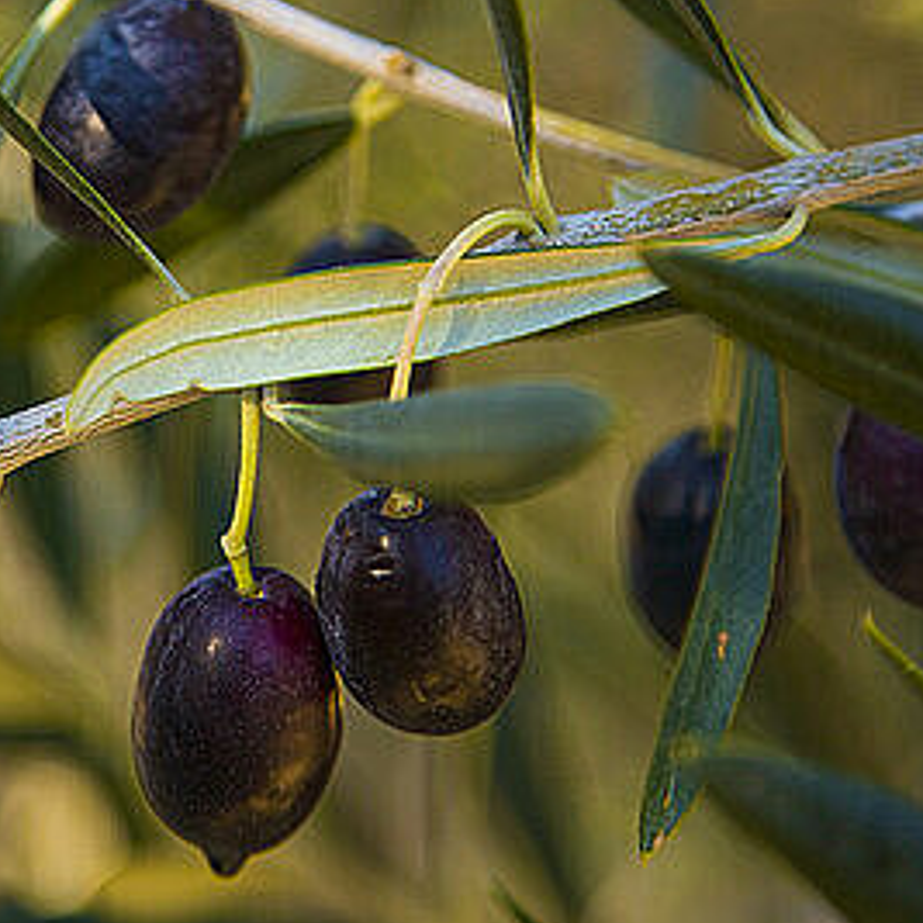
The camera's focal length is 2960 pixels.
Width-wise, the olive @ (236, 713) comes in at 1.5 centimetres.
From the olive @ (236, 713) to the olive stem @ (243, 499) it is 1.5 centimetres.
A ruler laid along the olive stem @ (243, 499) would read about 1.5 centimetres.
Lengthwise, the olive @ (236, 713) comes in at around 2.2 centimetres.
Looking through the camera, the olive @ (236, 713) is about 21.2 centimetres away.
